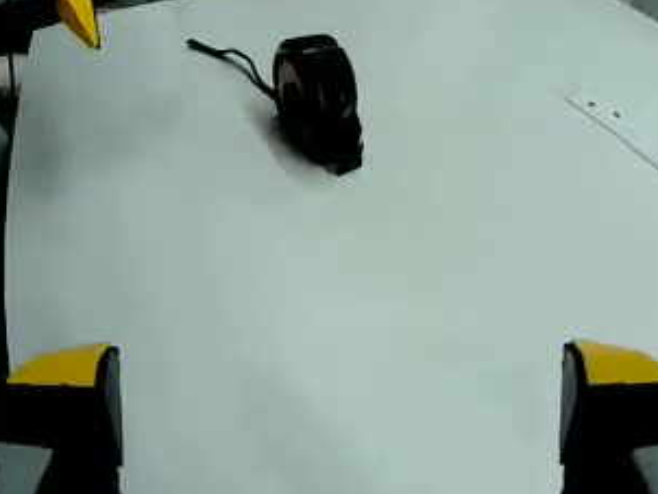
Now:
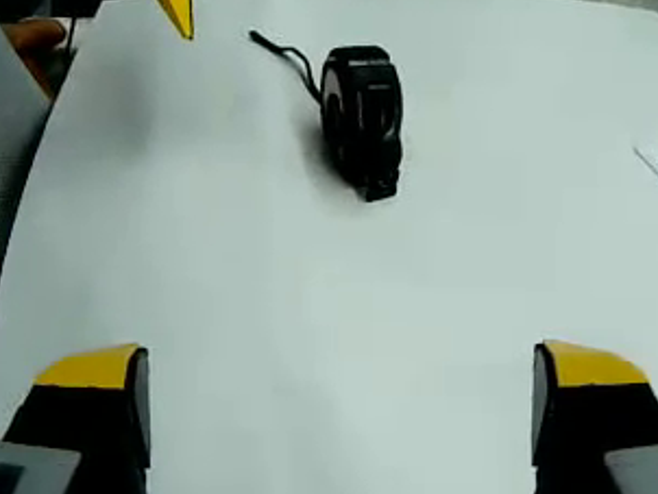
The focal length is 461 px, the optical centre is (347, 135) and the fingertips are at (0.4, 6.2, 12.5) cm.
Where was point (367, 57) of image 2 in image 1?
[317, 44]
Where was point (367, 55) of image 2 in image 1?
[317, 42]
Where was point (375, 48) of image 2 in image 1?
[323, 36]
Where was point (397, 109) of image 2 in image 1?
[352, 88]
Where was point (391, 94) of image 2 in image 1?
[345, 75]
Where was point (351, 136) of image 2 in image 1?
[313, 118]
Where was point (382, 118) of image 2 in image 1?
[342, 97]
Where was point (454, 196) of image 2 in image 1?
[413, 162]
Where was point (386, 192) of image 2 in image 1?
[354, 165]
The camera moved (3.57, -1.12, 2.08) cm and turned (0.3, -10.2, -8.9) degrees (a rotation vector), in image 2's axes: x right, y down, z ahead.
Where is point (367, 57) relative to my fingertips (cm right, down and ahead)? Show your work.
In image 1: (317, 44)
Lens distortion: small
Corrected for the turn = (317, 44) rotated by (-0.3, 10.2, 8.9) degrees = (413, 49)
Parallax in x = 413 − 367 = 46 px
Pixels from centre = 413 − 347 = 66 px
Depth = (focal length × move right − pixels from centre × move ahead) / parallax = (461 × 3.57 − 66 × 2.08) / 46 = (1645.77 − 137.28) / 46 = 1508.49 / 46 = 32.8 cm
Right of the camera = (x − centre x) × depth / focal length = (367 − 347) × 32.8 / 461 = 1.4 cm
Down from the camera = (y − centre y) × depth / focal length = (57 − 135) × 32.8 / 461 = -5.5 cm
Offset = (right, down, depth) − fingertips = (1.4, -5.5, 32.8) − (0.4, 6.2, 12.5) = (1.0, -11.7, 20.3) cm
Between the fingers? no
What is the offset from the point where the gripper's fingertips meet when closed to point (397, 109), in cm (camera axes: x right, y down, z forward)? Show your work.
In image 1: (352, 88)
Lens distortion: small
Corrected for the turn = (352, 88) rotated by (-0.3, 10.2, 8.9) degrees = (442, 97)
Parallax in x = 442 − 397 = 45 px
Pixels from centre = 442 − 347 = 95 px
Depth = (focal length × move right − pixels from centre × move ahead) / parallax = (461 × 3.57 − 95 × 2.08) / 45 = (1645.77 − 197.6) / 45 = 1448.17 / 45 = 32.2 cm
Right of the camera = (x − centre x) × depth / focal length = (397 − 347) × 32.2 / 461 = 3.5 cm
Down from the camera = (y − centre y) × depth / focal length = (109 − 135) × 32.2 / 461 = -1.8 cm
Offset = (right, down, depth) − fingertips = (3.5, -1.8, 32.2) − (0.4, 6.2, 12.5) = (3.1, -8.0, 19.7) cm
Between the fingers? no
